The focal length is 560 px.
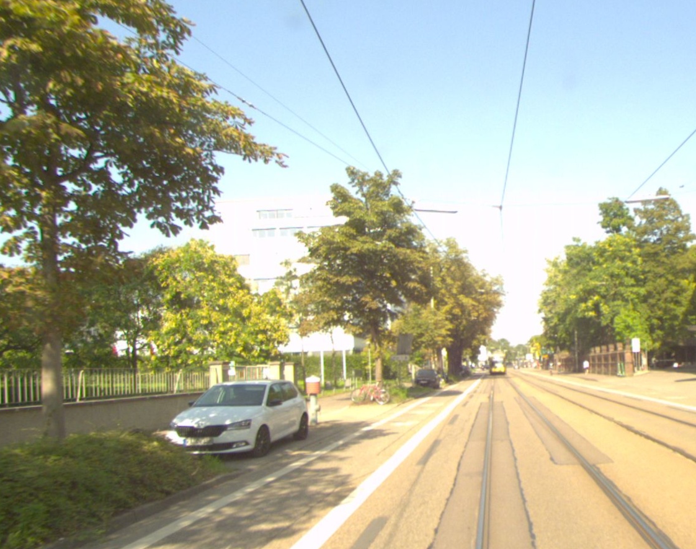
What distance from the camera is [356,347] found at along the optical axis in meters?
71.4

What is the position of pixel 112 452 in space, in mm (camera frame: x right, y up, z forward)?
(-2880, -2313, 7868)

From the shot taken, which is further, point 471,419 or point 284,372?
point 284,372

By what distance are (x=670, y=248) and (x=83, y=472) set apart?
64774 mm

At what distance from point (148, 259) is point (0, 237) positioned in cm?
3057

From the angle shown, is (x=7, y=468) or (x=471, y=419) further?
(x=471, y=419)

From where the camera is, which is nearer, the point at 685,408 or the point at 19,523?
the point at 19,523

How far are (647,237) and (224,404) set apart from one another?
60.6 meters

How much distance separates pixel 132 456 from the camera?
788 centimetres

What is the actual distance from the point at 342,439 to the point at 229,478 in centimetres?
483

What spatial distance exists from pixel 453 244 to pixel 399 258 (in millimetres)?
29421

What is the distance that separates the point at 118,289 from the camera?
782 cm

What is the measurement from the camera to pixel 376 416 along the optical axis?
66.7 feet

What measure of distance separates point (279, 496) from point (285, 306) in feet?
85.4

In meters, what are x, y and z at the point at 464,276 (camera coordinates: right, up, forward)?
(12.32, -0.05, 57.68)

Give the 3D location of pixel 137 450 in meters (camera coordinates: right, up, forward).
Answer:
(-2.81, -2.50, 8.54)

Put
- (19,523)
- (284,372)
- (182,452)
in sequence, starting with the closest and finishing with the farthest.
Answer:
(19,523) → (182,452) → (284,372)

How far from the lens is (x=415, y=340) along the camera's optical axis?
3626 centimetres

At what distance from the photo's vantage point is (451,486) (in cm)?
729

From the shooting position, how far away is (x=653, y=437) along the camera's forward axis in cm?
993

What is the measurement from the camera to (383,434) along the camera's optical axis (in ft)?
45.5

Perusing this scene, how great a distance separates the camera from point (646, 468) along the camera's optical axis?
7154mm

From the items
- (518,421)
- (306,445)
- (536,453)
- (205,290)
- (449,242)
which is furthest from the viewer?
(449,242)
